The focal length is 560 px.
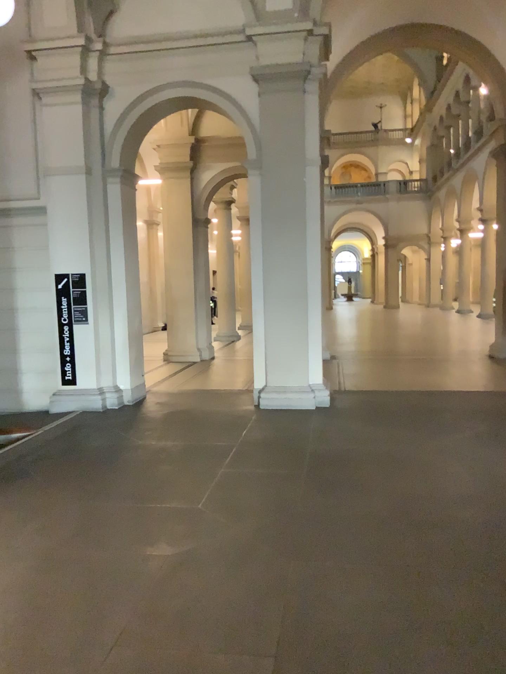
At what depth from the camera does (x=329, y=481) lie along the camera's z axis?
4.38 m

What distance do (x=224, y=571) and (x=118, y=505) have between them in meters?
1.26

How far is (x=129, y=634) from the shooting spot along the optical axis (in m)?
2.53

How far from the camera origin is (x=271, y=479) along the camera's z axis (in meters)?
4.48

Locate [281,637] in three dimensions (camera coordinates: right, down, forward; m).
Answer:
(0.13, 1.37, 2.49)

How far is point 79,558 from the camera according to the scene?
324 centimetres

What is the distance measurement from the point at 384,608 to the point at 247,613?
0.66m

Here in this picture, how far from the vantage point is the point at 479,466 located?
461 centimetres

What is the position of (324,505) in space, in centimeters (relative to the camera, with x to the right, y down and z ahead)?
(51, 124, 392)

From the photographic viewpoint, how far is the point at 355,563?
10.2ft

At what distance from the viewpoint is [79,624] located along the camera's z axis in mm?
2609

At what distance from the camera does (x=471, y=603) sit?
8.91 ft

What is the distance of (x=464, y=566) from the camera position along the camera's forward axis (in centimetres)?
305

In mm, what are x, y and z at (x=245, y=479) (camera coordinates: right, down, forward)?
(-55, 1209, 4500)
